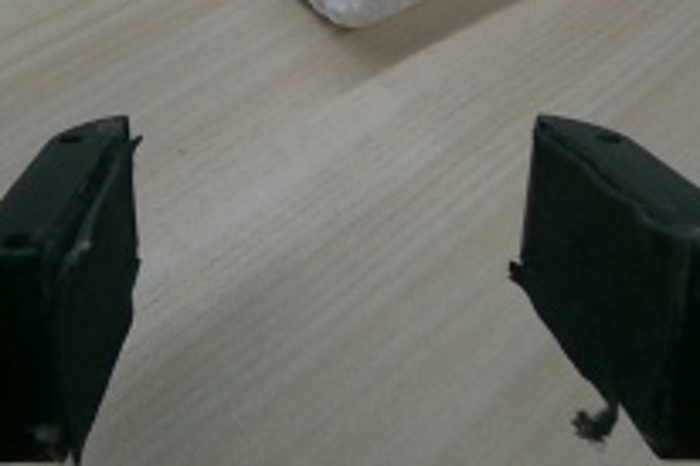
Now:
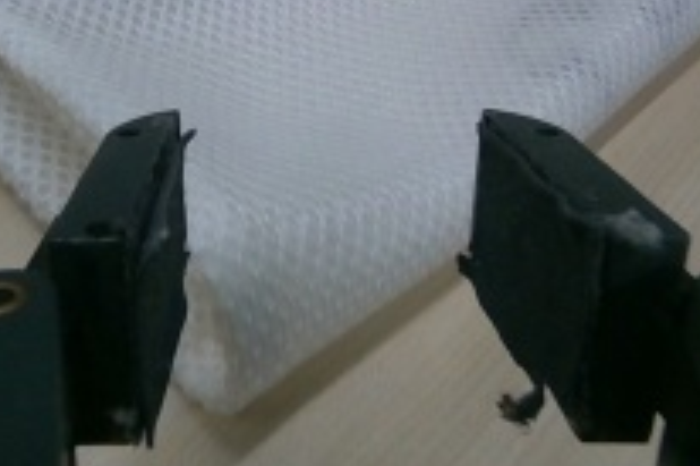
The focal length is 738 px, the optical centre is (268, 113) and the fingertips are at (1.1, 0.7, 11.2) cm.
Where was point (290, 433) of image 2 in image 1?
[413, 65]
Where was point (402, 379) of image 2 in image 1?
[508, 40]
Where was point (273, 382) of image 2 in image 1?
[404, 6]
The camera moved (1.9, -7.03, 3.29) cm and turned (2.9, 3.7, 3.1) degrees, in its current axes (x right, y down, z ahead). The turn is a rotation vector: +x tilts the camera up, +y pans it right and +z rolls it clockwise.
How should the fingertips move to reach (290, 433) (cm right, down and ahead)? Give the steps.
Same point in image 1: (413, 65)
Lens distortion: small
With the camera's turn undone = (413, 65) rotated by (-2.9, -3.7, -3.1) degrees = (362, 96)
Disparity in y = 96 - 433 = -337 px
Pixels from centre = 96 - 113 = -17 px
Depth = (focal length * move down - pixels from centre * move ahead) / disparity = (738 * (-7.03) - (-17) * 3.29) / (-337) = (-5188.14 - (-55.93)) / (-337) = -5132.21 / (-337) = 15.2 cm
Right of the camera = (x - centre x) * depth / focal length = (290 - 268) * 15.2 / 738 = 0.5 cm
Down from the camera = (y - centre y) * depth / focal length = (433 - 113) * 15.2 / 738 = 6.6 cm
From the fingertips = (right, down, depth) - fingertips = (0.5, 6.6, 15.2) - (1.1, 0.7, 11.2) = (-0.6, 5.9, 4.0) cm
Between the fingers? no
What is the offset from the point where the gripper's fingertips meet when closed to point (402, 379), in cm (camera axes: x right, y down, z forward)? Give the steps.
Same point in image 1: (508, 40)
Lens distortion: small
With the camera's turn undone = (508, 40) rotated by (-2.9, -3.7, -3.1) degrees = (452, 67)
Disparity in y = 67 - 379 = -312 px
Pixels from centre = 67 - 113 = -46 px
Depth = (focal length * move down - pixels from centre * move ahead) / disparity = (738 * (-7.03) - (-46) * 3.29) / (-312) = (-5188.14 - (-151.34)) / (-312) = -5036.8 / (-312) = 16.1 cm
Right of the camera = (x - centre x) * depth / focal length = (402 - 268) * 16.1 / 738 = 2.9 cm
Down from the camera = (y - centre y) * depth / focal length = (379 - 113) * 16.1 / 738 = 5.8 cm
From the fingertips = (right, down, depth) - fingertips = (2.9, 5.8, 16.1) - (1.1, 0.7, 11.2) = (1.8, 5.1, 4.9) cm
Between the fingers? no
